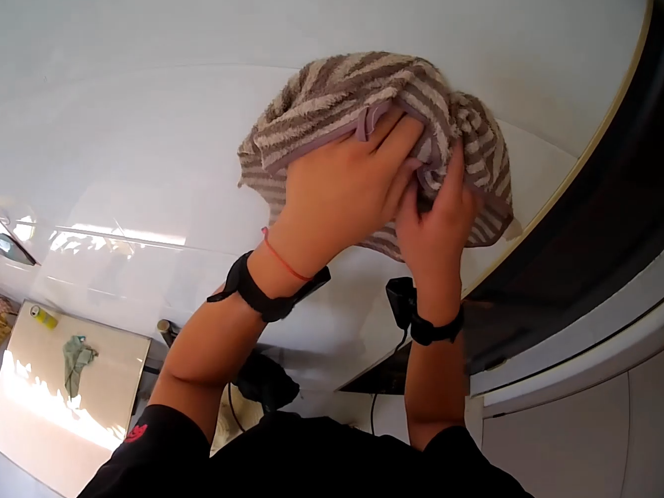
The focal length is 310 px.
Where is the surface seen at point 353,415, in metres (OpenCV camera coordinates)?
(0.143, 0.869, 1.441)

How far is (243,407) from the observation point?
97.4 cm

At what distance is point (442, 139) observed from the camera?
0.205m

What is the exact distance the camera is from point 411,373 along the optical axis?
382 mm

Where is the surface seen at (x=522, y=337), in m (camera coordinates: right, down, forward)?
(0.895, 0.382, 1.158)

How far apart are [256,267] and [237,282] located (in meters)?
0.023

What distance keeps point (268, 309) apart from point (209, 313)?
69 mm

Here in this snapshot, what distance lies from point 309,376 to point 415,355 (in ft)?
4.112

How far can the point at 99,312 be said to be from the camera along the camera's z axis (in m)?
1.001

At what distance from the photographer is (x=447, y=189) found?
0.837 feet

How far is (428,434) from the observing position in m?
0.341

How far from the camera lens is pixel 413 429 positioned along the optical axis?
382mm

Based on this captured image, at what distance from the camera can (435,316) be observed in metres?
0.322

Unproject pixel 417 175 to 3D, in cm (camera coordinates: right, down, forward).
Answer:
(7.9, -6.6, 26.6)

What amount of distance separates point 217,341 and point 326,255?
0.485ft

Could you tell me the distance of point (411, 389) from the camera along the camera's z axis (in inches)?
15.16
